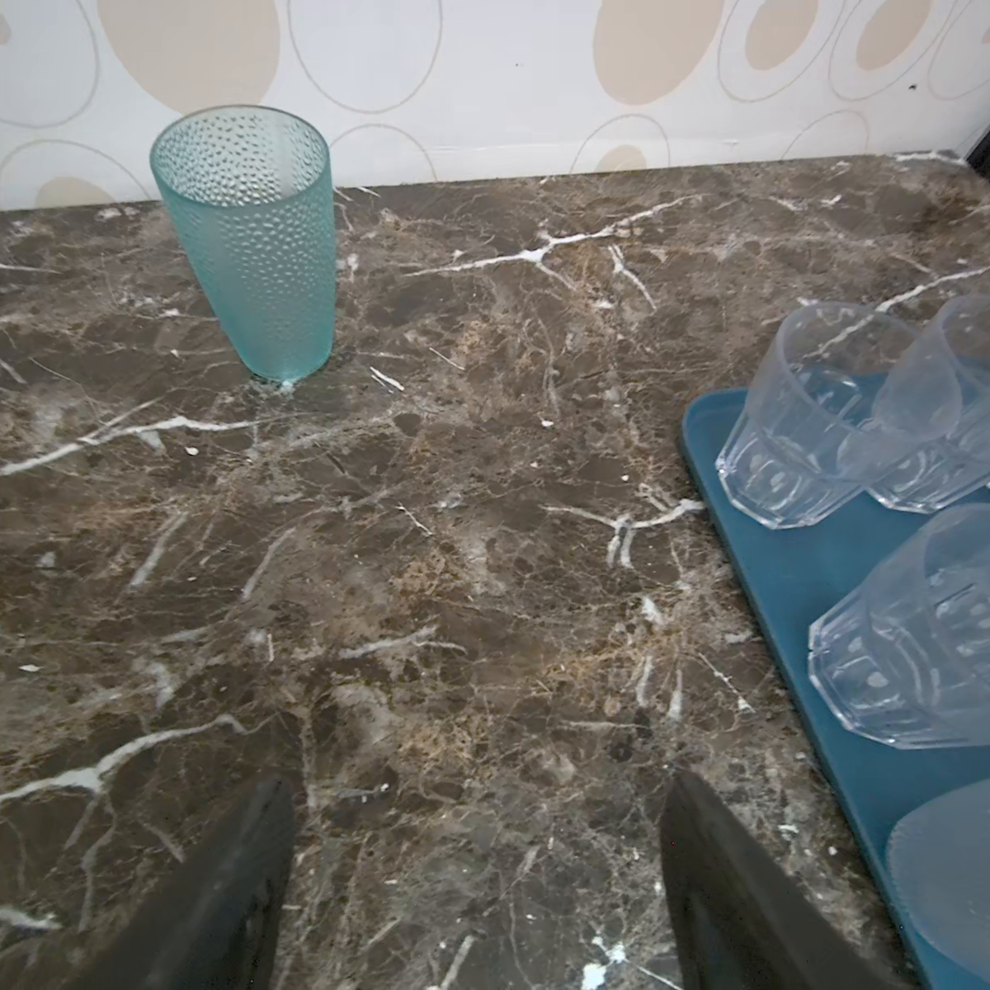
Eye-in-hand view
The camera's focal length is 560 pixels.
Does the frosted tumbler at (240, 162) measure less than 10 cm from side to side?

yes

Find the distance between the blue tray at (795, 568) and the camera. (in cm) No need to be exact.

31

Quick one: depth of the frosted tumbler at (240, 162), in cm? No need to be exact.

29

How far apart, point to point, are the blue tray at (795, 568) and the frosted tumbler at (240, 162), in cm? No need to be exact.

36

